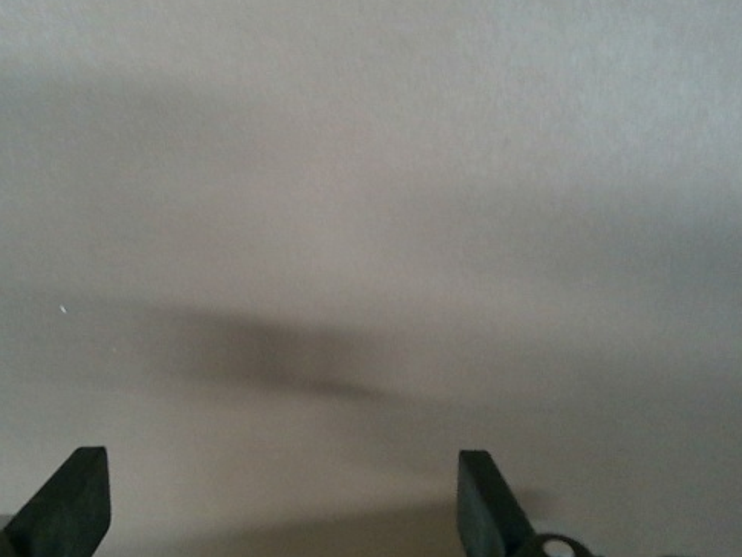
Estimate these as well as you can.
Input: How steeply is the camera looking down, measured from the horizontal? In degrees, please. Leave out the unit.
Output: 72
